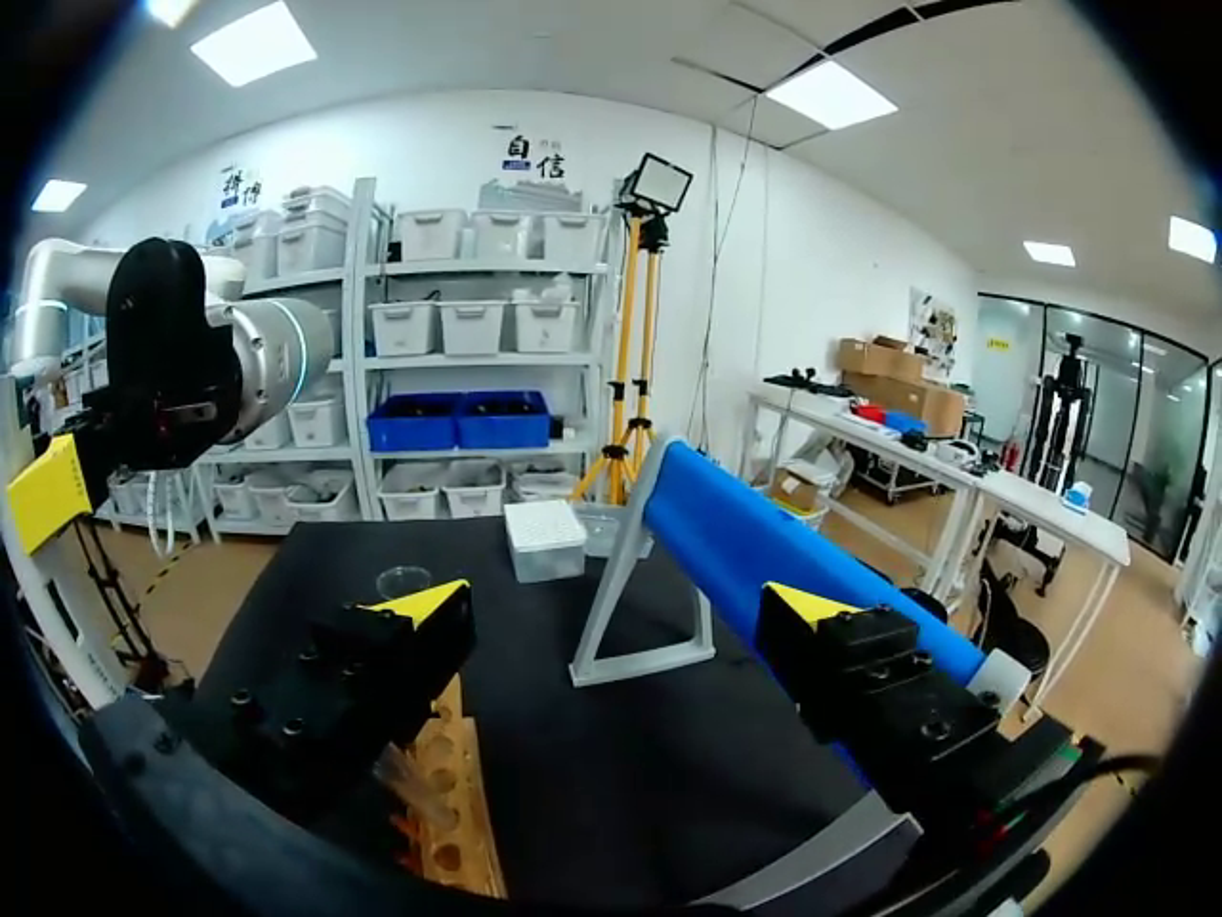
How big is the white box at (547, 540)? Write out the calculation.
True size ≈ 10.6 cm
Edges: (509, 545), (585, 537)
Size in the image = √((585 − 509)² + (545 − 537)²) = 76 px
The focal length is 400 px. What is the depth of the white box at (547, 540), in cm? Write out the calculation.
Distance = focal length × true size / size in the image = 400 × 10.6 / 76 = 55.8 cm
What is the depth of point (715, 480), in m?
0.25
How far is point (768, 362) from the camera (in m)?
2.77
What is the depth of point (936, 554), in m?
1.23
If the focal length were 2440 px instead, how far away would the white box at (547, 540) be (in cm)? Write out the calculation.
Distance = focal length × true size / size in the image = 2440 × 10.6 / 76 = 340.3 cm
